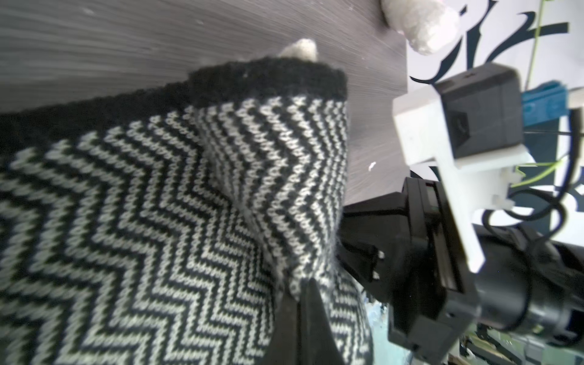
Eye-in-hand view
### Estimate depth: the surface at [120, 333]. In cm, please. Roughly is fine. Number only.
10

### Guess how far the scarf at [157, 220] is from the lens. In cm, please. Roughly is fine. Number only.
12

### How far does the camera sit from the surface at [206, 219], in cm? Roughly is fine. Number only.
13

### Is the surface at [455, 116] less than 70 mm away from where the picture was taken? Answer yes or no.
No

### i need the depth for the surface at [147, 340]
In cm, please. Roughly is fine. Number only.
11

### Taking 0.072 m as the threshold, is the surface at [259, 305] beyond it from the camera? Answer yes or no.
Yes

